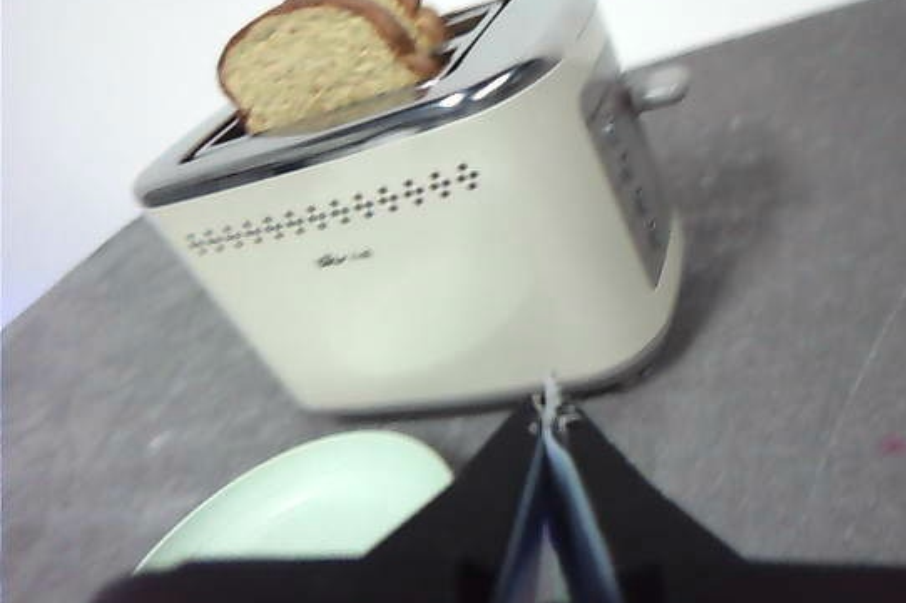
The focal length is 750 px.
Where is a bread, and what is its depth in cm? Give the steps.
Pixel: (310, 57)
Endpoints: (221, 84), (400, 26)
Apparent size = sqrt((400 - 221)^2 + (84 - 26)^2) = 188 px
True size ≈ 9.1 cm
Distance from the camera = focal length * true size / apparent size = 750 * 9.1 / 188 = 36.3 cm
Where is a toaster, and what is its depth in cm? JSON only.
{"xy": [455, 238], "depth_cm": 33.8}
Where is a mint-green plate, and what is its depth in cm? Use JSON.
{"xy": [331, 495], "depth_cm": 40.7}
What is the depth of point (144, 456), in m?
0.528
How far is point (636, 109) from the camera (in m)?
0.383
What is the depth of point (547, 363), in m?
0.380
